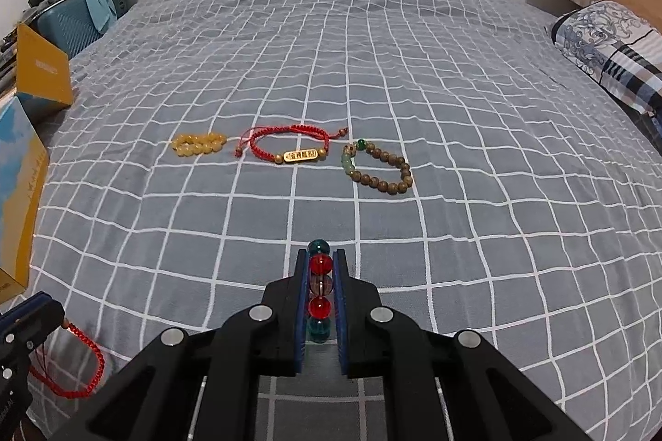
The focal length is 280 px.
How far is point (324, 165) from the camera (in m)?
0.24
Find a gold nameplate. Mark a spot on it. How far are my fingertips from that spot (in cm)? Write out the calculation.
Where the fingertips would meet: at (326, 267), depth: about 12.9 cm
Gold nameplate: at (307, 154), depth: about 24.5 cm
Ahead = object depth - fingertip depth = 24.5 - 12.9 = 11.6 cm
Right of the fingertips: about -1.6 cm
Down from the fingertips: about -6.7 cm
Straight-line distance = sqrt(ahead^2 + right^2 + down^2) = sqrt(11.6^2 + (-1.6)^2 + (-6.7)^2) = 13.5 cm
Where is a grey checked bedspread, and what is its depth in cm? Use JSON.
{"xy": [537, 227], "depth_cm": 19.7}
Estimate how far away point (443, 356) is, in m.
0.07
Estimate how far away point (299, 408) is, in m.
0.12
